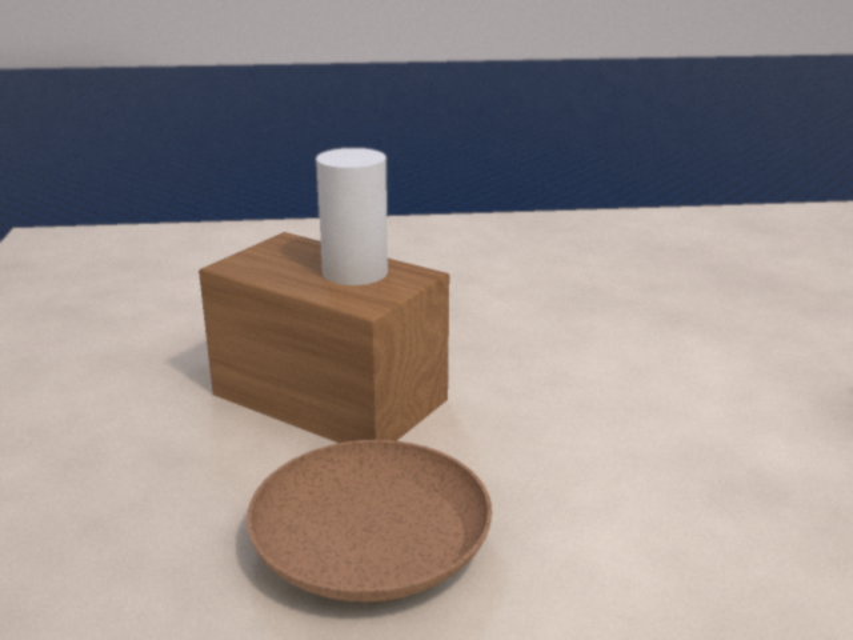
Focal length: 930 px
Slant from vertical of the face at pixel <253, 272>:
90 degrees
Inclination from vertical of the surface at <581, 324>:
90 degrees
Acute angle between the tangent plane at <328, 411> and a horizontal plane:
90 degrees
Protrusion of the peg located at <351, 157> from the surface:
36 mm
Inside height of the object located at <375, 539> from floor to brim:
8 mm
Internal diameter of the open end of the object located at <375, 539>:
59 mm
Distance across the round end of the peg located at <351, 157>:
20 mm
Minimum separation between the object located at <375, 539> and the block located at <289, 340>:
7 mm
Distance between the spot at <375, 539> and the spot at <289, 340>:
69 mm
